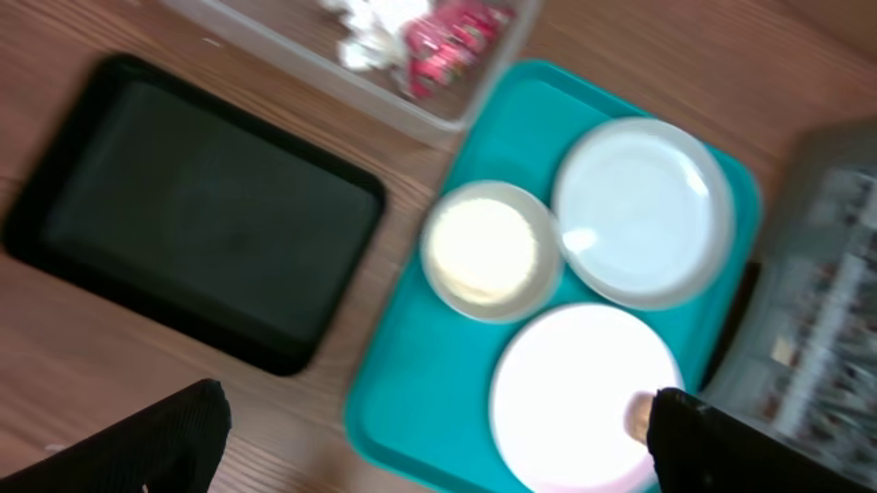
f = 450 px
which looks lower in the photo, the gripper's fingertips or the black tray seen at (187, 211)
the gripper's fingertips
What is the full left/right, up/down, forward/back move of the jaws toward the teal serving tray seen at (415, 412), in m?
0.02 meters to the left, then 0.25 meters down, then 0.23 meters forward
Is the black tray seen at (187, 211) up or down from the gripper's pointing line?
down
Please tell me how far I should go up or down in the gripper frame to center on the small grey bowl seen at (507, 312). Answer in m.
0.16 meters down
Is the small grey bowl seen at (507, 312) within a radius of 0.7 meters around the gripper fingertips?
yes
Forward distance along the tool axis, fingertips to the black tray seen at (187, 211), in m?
0.30 meters
